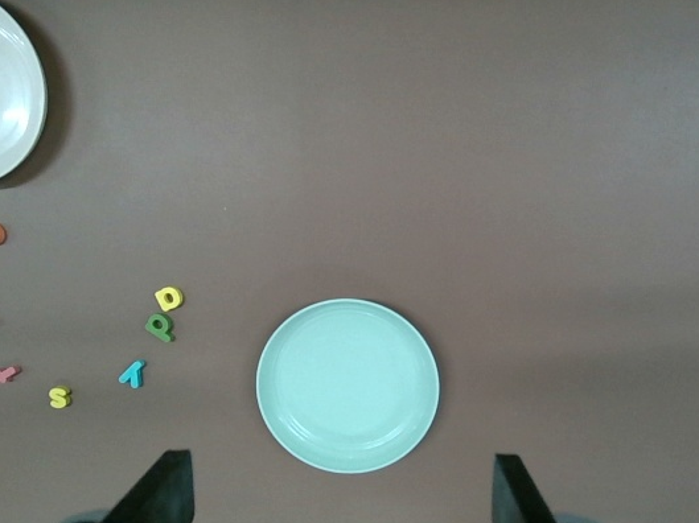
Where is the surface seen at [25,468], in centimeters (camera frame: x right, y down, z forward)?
(-39.3, 25.2, 63.3)

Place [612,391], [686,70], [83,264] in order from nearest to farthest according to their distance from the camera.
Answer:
[686,70] < [612,391] < [83,264]

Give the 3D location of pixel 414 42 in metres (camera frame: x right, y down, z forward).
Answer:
(0.066, -0.222, 0.521)

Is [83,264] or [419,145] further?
[83,264]

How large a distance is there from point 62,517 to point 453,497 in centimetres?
48.0

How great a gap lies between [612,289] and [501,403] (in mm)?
173

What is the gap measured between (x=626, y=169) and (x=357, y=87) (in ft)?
0.956

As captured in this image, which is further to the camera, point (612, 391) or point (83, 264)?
point (83, 264)

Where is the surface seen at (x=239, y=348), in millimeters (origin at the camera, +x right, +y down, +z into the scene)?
(-123, 98, 582)

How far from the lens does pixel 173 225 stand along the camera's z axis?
0.573 meters

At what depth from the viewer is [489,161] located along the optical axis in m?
0.528

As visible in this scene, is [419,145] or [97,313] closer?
[419,145]

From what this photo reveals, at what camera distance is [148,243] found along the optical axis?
1.898 feet

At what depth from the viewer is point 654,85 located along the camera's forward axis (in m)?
0.501

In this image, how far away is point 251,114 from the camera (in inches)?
21.58

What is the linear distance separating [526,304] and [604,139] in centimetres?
18.8

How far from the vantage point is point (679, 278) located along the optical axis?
1.707 feet

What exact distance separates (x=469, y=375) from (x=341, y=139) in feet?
0.957

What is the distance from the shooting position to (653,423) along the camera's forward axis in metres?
0.542

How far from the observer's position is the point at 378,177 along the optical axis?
1.778 feet

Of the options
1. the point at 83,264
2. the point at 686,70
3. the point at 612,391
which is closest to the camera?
the point at 686,70

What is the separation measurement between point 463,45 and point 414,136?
102mm

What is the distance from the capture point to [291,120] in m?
0.545
